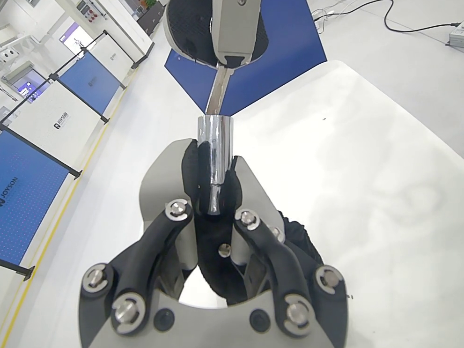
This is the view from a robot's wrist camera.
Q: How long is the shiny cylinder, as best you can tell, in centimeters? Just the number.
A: 5.0
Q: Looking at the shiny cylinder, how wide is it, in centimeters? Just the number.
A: 1.6
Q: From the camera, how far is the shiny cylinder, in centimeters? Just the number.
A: 11.3
